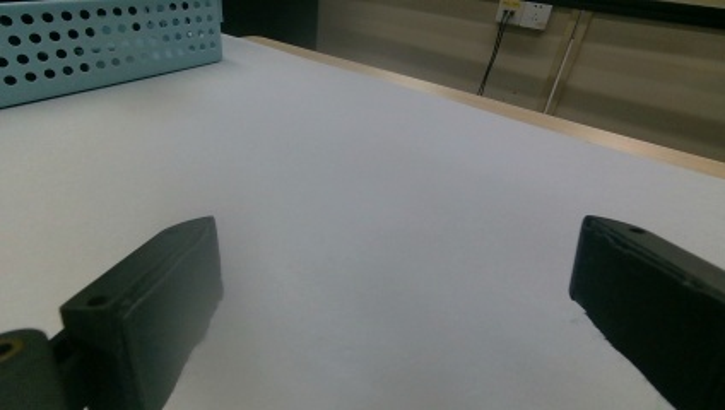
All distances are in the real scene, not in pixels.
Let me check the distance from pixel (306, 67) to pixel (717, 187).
Pixel (306, 67) and pixel (717, 187) sit about 44.2 centimetres from each other.
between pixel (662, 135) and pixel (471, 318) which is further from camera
Of pixel (662, 135) and pixel (471, 318), the one sitting further away is pixel (662, 135).
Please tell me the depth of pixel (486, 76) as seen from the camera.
The scene depth at pixel (486, 76) is 142.9 centimetres.
